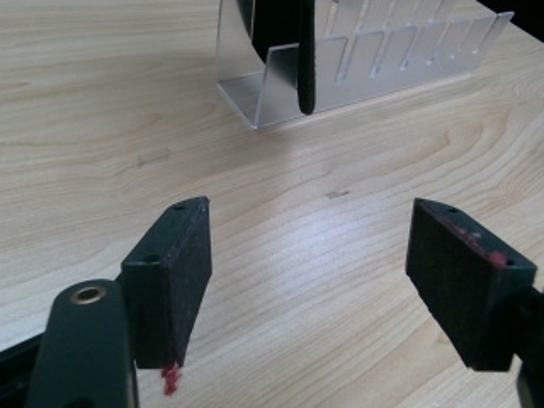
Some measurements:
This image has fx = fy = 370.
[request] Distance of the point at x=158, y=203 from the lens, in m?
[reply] 0.220 meters
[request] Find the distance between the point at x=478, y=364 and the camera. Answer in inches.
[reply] 2.9 inches
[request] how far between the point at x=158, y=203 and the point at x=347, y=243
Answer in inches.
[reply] 4.6 inches
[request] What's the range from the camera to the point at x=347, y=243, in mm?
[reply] 230 millimeters
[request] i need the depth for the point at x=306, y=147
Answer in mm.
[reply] 277 millimeters
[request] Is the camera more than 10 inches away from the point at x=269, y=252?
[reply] no
